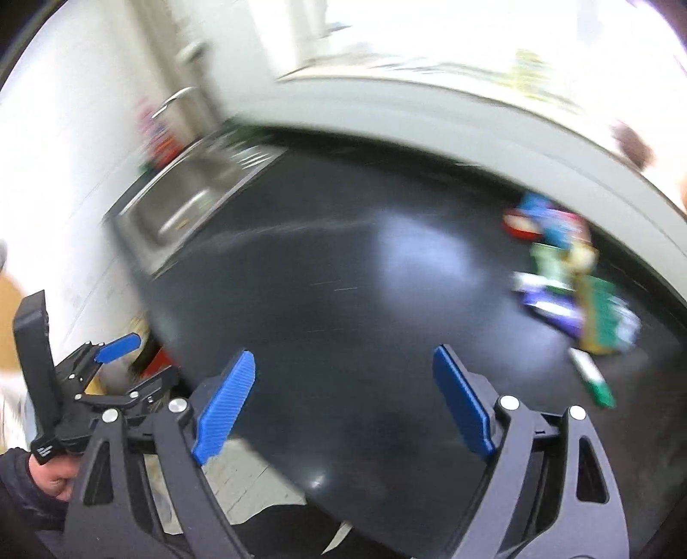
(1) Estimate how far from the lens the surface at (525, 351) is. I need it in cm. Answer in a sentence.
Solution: I'd say 25.7 cm.
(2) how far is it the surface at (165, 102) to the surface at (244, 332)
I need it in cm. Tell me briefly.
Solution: About 88.0 cm, straight-line.
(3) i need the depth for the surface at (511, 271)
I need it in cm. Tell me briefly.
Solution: Depth: 31.3 cm.
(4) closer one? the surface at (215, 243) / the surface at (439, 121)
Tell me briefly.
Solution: Closer: the surface at (439, 121)
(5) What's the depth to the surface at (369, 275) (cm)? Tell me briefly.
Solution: 34.8 cm or so.
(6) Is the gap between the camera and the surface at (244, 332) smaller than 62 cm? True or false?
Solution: True
